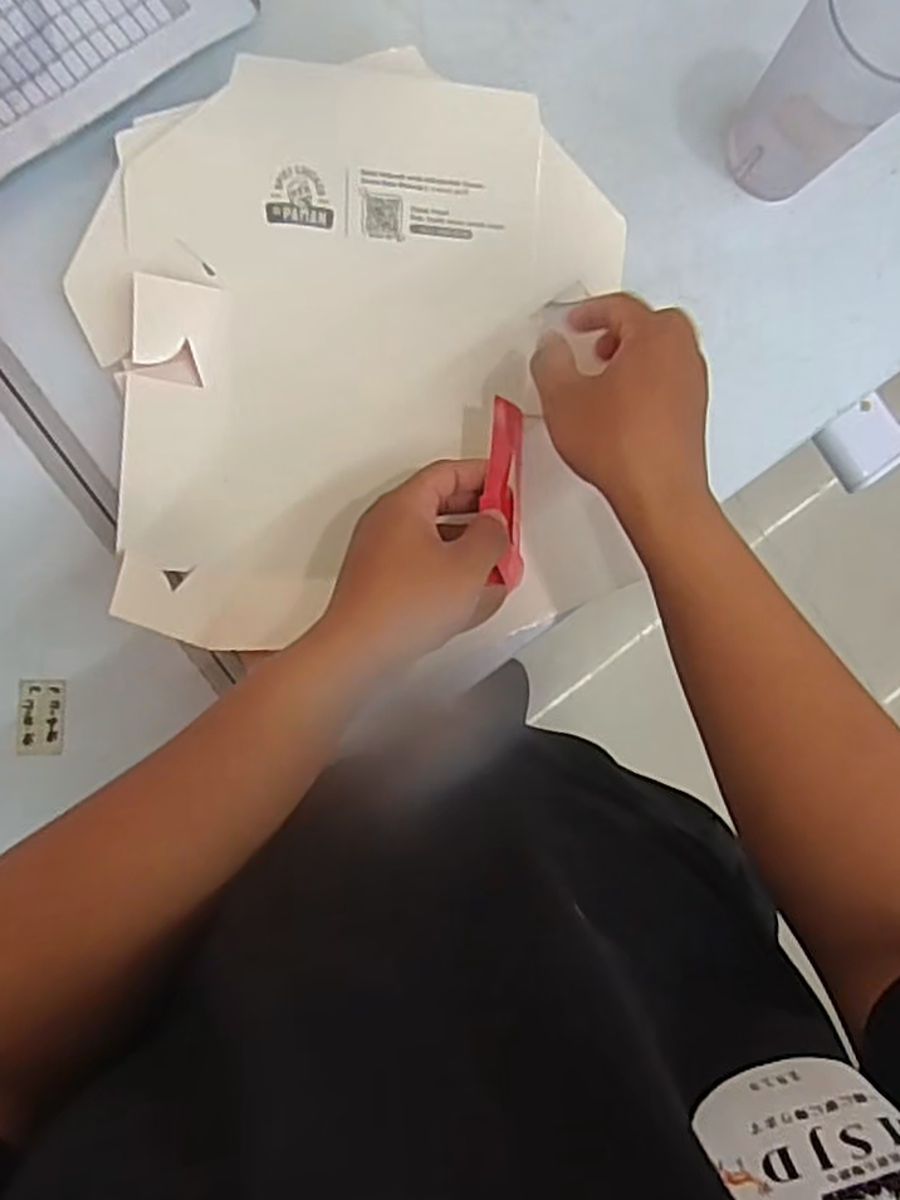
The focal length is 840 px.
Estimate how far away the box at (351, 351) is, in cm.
50.2
